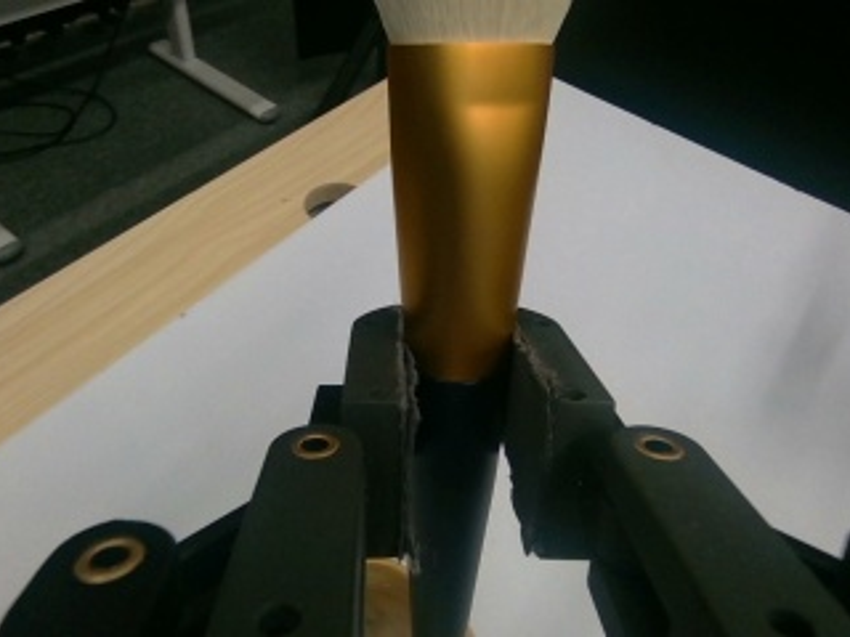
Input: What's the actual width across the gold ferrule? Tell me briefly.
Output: Probably around 2.0 cm.
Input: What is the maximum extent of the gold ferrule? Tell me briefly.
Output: It's 4.9 cm long.
